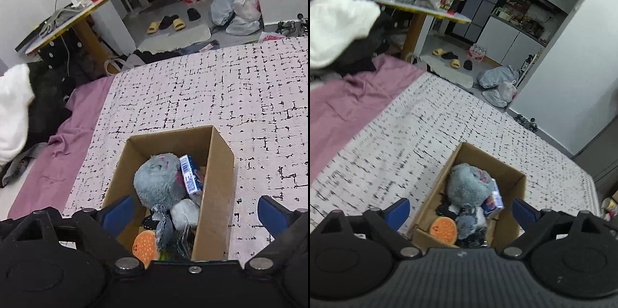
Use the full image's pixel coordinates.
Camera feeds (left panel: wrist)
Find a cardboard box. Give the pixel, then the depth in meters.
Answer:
(219, 167), 0.273 meters

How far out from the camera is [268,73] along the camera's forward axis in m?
0.440

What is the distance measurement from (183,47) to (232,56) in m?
1.150

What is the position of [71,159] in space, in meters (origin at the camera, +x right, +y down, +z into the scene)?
(-0.233, 0.018, 0.614)

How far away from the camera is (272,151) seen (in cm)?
33.7

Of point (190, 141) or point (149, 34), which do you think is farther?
point (149, 34)

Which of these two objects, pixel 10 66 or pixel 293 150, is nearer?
pixel 293 150

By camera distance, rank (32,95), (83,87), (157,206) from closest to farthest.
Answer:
(157,206) → (32,95) → (83,87)

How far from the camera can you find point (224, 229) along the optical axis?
26.5 cm

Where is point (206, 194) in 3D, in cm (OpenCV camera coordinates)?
(5.5, 4.4, 23.8)

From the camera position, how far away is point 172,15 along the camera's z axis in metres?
2.080

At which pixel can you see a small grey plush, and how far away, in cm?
[159, 183], 30.3 cm

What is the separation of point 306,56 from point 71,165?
66.0cm

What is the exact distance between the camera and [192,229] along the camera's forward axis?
0.292 metres

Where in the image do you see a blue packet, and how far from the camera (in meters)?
[191, 174], 0.300 meters

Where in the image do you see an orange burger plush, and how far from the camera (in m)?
[145,245], 0.308 m

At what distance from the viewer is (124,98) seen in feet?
2.108

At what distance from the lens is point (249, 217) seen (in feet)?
0.933

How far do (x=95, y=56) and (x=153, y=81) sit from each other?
594 millimetres

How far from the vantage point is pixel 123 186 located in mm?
349

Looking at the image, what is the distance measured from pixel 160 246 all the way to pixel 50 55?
4.932 feet
